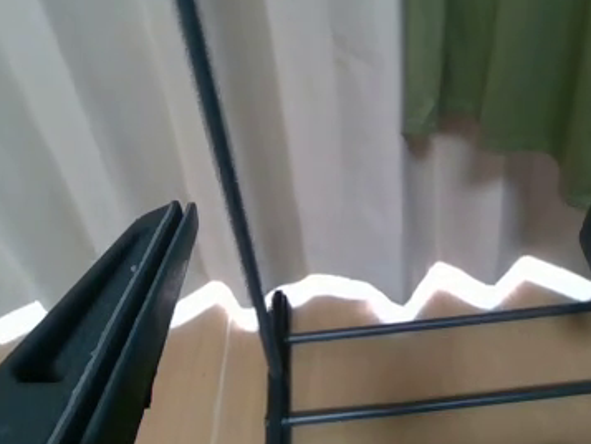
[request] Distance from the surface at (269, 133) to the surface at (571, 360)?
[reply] 61.0 cm.
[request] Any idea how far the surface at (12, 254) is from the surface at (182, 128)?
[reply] 37.7 cm.
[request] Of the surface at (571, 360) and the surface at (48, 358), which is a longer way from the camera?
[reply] The surface at (571, 360).
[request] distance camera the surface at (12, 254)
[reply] 95.4 cm.
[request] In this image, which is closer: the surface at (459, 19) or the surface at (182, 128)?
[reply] The surface at (459, 19).
